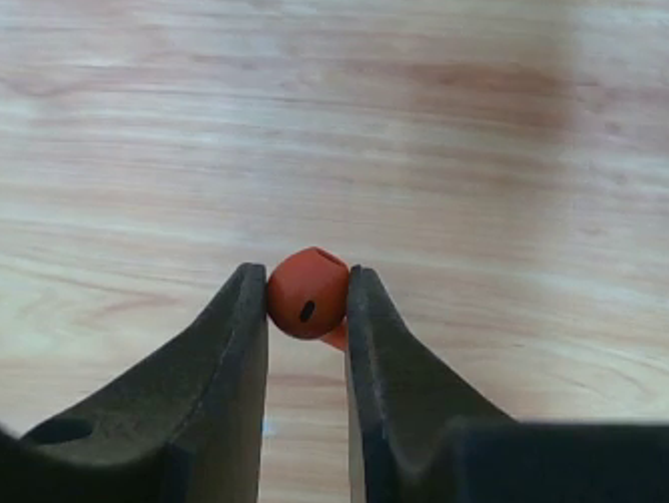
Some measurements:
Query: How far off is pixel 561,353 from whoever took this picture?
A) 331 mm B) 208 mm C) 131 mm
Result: B
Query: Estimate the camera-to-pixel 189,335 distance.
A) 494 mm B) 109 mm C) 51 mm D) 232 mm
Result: B
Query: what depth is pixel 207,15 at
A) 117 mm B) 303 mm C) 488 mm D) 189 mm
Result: D
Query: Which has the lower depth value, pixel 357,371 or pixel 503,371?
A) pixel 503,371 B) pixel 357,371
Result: B
